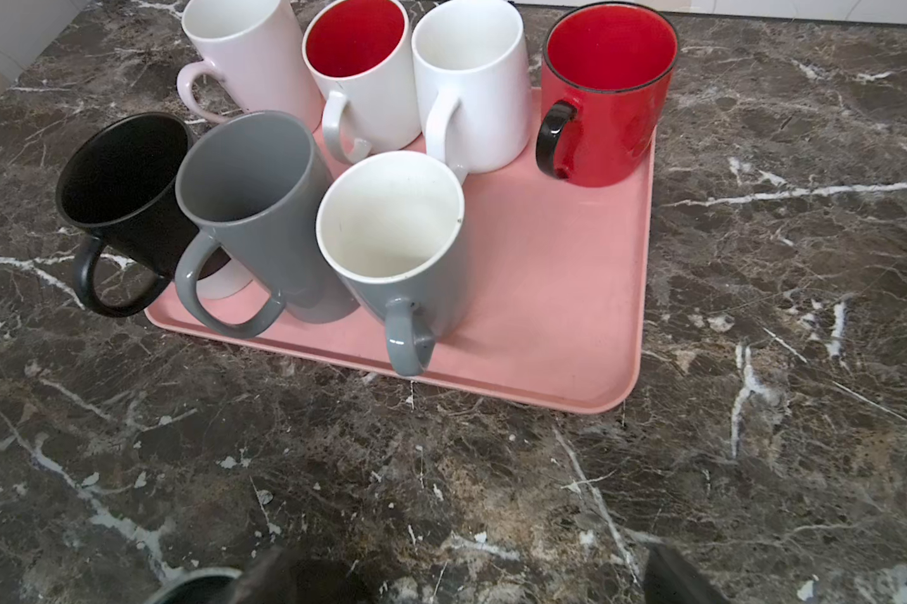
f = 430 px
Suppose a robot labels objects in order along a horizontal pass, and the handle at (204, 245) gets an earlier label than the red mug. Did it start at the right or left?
left

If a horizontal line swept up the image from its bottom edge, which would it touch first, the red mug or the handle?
the handle

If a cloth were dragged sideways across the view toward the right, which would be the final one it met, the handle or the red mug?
the red mug

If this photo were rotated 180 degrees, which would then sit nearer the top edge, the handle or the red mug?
the handle

